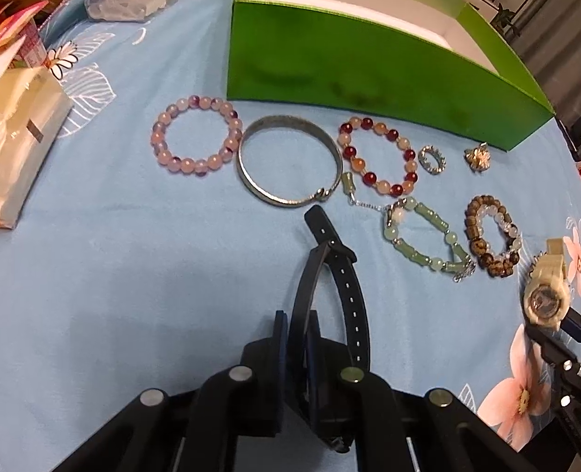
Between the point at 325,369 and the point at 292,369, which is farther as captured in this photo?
the point at 292,369

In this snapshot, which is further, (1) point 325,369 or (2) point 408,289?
(2) point 408,289

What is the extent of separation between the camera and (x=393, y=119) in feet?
0.628

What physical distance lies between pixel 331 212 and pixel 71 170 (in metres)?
0.156

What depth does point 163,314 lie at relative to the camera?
12.0cm

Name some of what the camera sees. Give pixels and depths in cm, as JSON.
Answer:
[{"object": "black watch", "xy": [332, 272], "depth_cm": 13.8}]

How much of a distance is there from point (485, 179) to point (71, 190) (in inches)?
11.75

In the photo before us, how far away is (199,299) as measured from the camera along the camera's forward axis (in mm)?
126

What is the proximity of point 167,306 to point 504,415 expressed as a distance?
23.5 cm

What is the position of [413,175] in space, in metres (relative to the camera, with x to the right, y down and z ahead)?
(0.079, -0.040, 0.170)

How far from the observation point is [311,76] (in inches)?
5.98

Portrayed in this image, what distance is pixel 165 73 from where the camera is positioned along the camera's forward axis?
165 mm

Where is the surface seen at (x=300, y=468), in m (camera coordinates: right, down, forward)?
(0.005, 0.113, 0.106)

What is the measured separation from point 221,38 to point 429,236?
215 millimetres

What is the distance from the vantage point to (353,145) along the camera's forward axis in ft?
0.571

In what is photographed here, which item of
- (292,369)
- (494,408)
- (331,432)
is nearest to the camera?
(331,432)

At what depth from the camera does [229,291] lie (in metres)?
0.130

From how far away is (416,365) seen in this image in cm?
13.5
